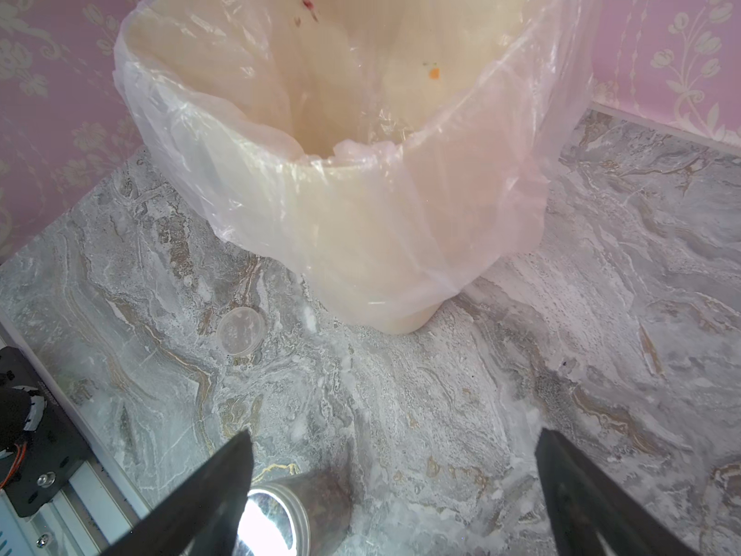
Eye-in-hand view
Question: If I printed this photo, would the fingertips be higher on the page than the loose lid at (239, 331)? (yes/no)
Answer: No.

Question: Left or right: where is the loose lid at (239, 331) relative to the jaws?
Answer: Left, as far as I can tell.

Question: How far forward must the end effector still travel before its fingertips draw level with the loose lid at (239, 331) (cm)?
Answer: Roughly 24.5 cm ahead of the tips.

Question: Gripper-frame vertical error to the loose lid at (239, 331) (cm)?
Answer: Shift 14.1 cm down.

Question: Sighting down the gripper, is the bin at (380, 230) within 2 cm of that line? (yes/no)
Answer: no

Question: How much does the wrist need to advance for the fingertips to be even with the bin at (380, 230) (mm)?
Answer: Roughly 57 mm ahead of the tips.

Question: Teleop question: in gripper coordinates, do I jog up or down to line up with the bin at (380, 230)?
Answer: You'd move up.

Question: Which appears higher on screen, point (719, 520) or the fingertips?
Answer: In the camera image, the fingertips appear higher than point (719, 520).

